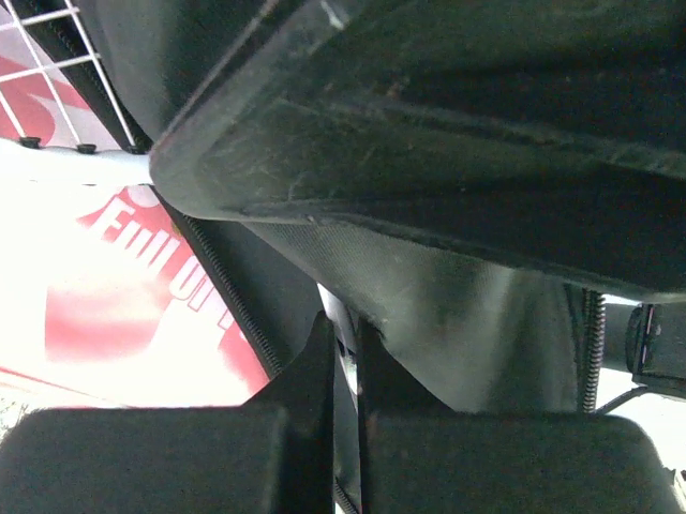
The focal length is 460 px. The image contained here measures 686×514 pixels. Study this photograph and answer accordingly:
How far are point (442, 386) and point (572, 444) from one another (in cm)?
8.2

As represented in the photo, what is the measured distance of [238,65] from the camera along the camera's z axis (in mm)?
53

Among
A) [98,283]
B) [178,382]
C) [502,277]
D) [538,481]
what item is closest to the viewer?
[538,481]

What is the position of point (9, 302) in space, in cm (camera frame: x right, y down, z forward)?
(-10.9, 1.5, 15.2)

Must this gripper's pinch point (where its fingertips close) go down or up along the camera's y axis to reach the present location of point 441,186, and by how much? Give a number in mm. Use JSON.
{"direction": "up", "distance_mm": 30}

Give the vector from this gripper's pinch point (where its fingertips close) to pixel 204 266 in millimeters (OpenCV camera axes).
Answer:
(-59, -17, 42)

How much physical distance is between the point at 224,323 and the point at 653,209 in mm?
174

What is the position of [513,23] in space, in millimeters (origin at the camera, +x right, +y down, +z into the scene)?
(17, -23, 45)

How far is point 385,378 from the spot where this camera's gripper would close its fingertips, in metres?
0.059

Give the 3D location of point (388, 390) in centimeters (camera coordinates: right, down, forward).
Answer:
(0.8, 2.5, 8.4)

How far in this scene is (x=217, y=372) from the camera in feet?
0.663

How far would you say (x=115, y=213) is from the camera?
0.568 feet

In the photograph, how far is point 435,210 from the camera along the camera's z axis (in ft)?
0.224

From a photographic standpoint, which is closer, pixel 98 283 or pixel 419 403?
pixel 419 403

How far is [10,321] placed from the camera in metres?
0.151

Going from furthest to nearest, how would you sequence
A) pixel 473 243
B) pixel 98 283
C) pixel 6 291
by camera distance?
pixel 98 283, pixel 6 291, pixel 473 243

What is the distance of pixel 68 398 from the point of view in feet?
0.546

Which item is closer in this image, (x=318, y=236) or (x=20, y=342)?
(x=318, y=236)

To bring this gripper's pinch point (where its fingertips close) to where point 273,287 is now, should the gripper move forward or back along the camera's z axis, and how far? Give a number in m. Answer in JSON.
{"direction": "forward", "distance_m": 0.048}

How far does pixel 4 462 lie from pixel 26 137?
14.9 cm

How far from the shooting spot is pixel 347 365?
0.321ft

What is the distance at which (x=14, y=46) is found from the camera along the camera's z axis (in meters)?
0.144

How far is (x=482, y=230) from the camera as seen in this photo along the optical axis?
6.7cm

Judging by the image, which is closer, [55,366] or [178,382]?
[55,366]

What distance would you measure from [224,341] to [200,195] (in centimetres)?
14.4

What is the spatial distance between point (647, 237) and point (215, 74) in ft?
0.198
